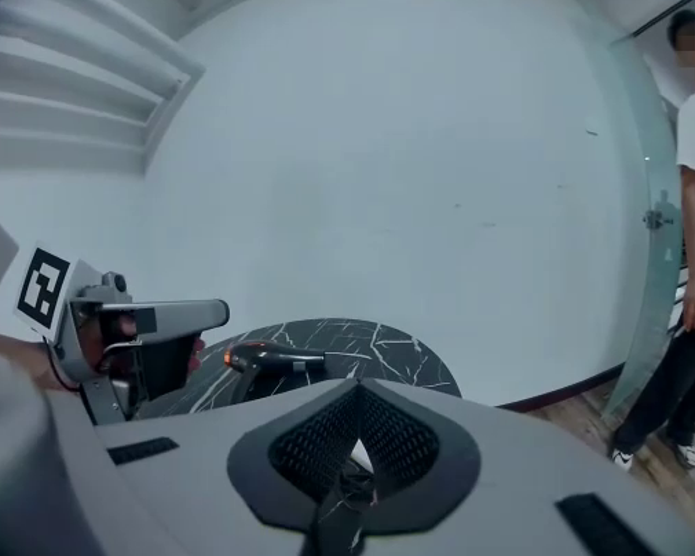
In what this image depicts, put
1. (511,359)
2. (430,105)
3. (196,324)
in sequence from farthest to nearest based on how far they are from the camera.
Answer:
(511,359) > (430,105) > (196,324)

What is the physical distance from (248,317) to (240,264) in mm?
226

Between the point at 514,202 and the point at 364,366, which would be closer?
the point at 364,366

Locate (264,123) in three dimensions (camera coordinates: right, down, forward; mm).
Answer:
(-333, -602, 682)

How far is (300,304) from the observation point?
0.801 metres

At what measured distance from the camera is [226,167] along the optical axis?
2.433 ft

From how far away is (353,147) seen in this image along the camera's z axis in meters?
0.658

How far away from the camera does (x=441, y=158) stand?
61.5 centimetres

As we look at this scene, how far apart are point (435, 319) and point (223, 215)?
3.091ft

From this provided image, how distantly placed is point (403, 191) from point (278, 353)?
61.5 centimetres

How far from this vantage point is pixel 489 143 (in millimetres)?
568

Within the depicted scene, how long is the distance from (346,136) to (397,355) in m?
0.719

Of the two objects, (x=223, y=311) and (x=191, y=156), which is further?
(x=191, y=156)

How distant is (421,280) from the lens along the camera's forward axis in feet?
2.326

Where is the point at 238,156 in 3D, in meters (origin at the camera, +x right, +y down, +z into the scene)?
(-0.444, -0.486, 0.725)

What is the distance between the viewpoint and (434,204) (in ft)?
2.137

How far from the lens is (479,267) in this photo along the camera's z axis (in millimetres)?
665
